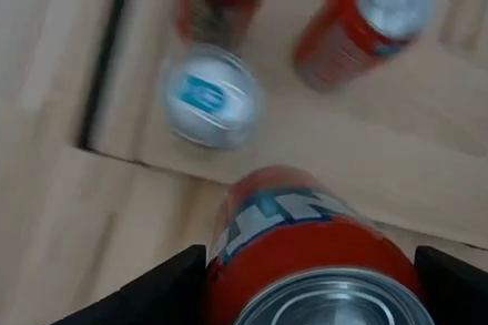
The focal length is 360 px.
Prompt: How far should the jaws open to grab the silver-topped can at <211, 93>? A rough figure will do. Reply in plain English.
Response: Measured across, the silver-topped can at <211, 93> comes to 5 cm.

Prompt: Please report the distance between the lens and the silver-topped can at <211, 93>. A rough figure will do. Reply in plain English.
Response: Along the camera's viewing axis, the silver-topped can at <211, 93> is 19 cm out.

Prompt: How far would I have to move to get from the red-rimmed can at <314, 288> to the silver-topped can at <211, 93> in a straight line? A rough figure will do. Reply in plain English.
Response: From the red-rimmed can at <314, 288> to the silver-topped can at <211, 93> it is 15 cm.

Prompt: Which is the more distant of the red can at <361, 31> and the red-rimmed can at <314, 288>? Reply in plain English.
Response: Comparing the red-rimmed can at <314, 288> and the red can at <361, 31>, the more distant object is the red can.

